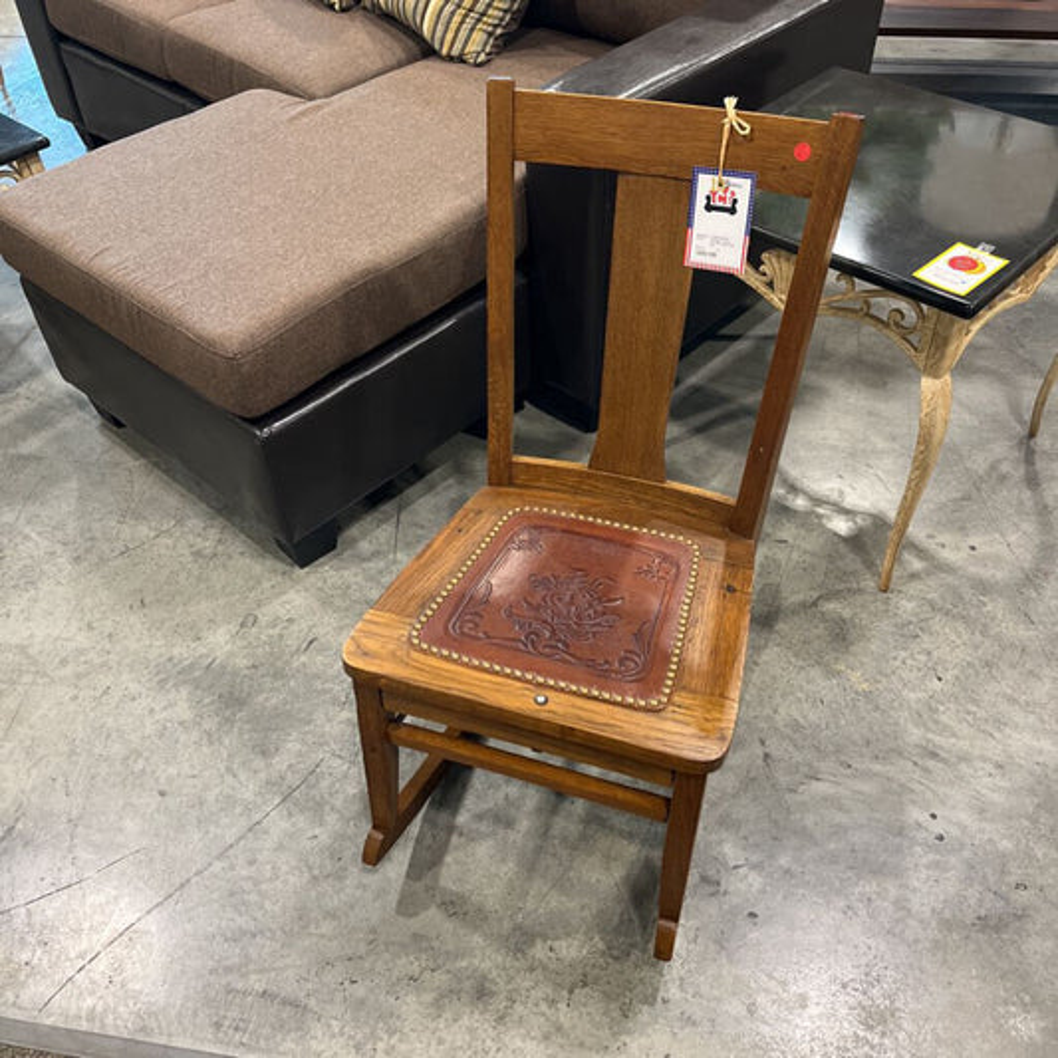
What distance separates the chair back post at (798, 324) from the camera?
76.7 in.
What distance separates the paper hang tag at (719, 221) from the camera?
75.8 in.
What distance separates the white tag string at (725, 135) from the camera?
73.4 in.
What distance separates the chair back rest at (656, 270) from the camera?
78.8 in.
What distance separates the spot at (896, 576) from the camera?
104.7 in.
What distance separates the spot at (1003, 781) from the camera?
92.1 in.
